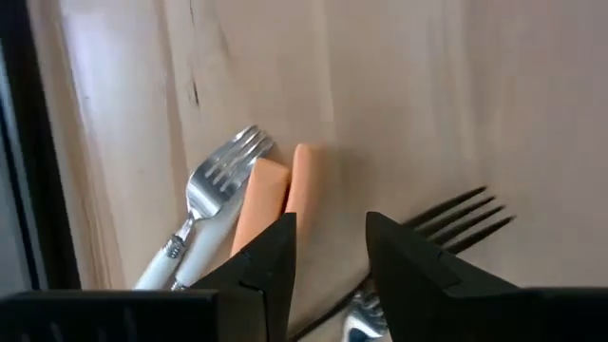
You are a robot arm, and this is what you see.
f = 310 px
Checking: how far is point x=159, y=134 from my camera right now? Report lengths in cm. 17.5
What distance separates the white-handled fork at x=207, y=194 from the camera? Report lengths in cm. 16.0
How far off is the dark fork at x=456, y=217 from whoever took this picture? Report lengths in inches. 5.7
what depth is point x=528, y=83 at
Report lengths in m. 0.131
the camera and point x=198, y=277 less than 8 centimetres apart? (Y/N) N
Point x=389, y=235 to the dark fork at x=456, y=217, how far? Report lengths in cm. 7.6
